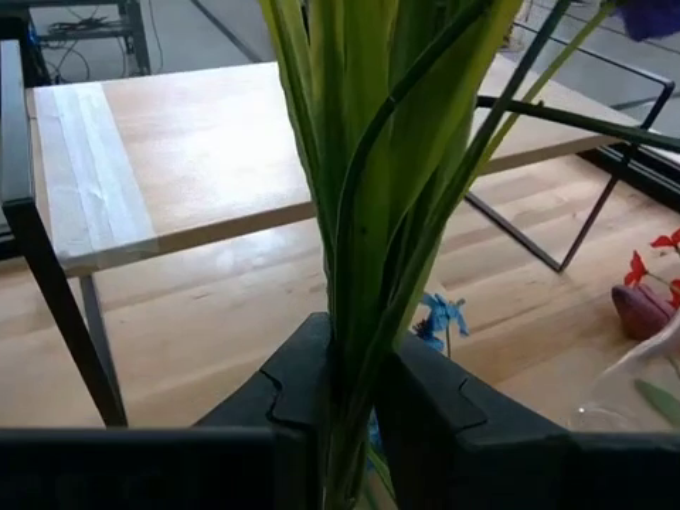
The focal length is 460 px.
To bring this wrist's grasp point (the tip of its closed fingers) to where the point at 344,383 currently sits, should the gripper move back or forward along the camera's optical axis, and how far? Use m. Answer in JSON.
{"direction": "back", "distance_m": 0.018}

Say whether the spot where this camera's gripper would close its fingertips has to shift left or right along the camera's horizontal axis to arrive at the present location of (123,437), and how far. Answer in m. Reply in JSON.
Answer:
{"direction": "left", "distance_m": 0.020}

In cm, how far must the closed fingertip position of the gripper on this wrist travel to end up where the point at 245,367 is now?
23.6

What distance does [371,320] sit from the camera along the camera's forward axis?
0.09 meters

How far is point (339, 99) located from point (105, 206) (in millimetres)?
176

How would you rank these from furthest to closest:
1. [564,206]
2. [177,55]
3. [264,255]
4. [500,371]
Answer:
1. [177,55]
2. [564,206]
3. [264,255]
4. [500,371]

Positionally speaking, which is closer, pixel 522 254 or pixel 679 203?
pixel 522 254

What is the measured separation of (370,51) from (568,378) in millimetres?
342

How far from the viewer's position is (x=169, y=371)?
31.6cm

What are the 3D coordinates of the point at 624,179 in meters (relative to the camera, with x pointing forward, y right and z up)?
(0.587, 0.351, 0.094)

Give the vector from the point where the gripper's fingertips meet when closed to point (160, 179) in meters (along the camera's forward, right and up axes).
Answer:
(0.127, -0.098, 0.060)

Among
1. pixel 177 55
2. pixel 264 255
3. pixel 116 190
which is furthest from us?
pixel 177 55

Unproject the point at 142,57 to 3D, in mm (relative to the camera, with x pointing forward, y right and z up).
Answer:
(2705, -1199, 1196)

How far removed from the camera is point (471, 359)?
0.35m

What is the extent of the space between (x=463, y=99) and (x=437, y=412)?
51mm

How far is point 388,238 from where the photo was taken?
0.09 metres

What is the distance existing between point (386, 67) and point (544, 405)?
0.32 m

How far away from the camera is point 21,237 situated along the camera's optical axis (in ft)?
0.57

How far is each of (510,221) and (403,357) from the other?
1.475ft

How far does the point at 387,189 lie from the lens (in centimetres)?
8.2

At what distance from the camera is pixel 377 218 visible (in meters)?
0.08

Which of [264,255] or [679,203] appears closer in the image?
[264,255]

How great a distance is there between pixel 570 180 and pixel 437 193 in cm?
56.2

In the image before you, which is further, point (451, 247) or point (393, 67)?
point (451, 247)

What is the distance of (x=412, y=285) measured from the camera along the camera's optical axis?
0.09 meters

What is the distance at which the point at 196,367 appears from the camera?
0.32m

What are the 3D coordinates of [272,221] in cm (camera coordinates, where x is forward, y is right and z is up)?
(23.0, -3.4, 1.7)
